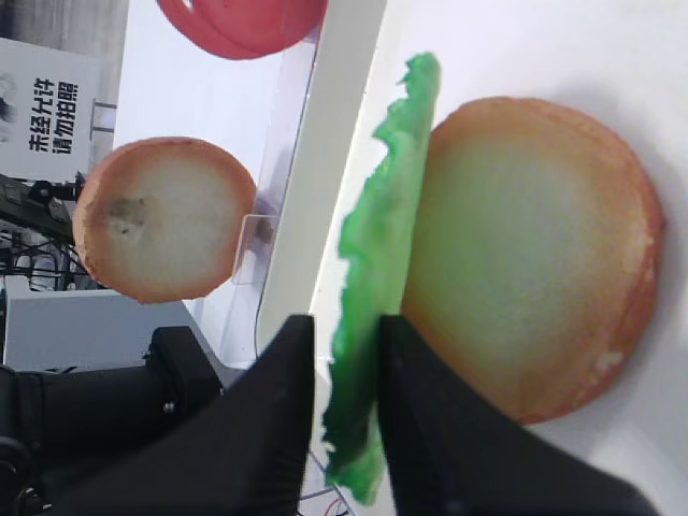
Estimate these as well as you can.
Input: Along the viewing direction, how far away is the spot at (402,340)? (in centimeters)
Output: 10 centimeters.
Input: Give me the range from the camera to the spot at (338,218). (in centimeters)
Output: 25 centimeters.
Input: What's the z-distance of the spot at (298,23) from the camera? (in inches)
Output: 10 inches.
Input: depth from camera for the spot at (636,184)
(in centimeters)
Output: 13 centimeters.
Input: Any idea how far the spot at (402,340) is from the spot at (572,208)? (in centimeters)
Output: 7 centimeters.
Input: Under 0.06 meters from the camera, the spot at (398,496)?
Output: No.
